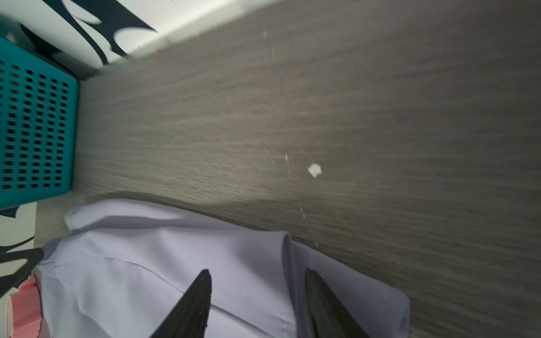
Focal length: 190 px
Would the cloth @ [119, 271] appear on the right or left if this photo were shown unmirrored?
left

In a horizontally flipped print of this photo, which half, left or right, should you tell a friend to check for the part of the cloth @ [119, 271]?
right

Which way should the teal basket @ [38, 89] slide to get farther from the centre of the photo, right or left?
left

